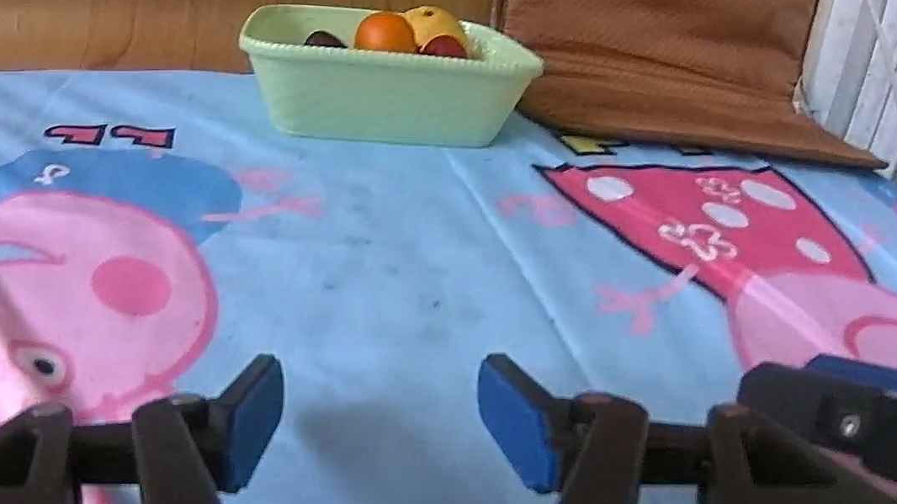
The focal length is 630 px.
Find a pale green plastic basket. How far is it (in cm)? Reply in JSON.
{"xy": [315, 91], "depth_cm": 32.2}
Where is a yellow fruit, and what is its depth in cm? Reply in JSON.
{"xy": [432, 23], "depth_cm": 40.7}
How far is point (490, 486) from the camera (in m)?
0.157
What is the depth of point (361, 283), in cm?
22.9
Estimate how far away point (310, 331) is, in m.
0.203
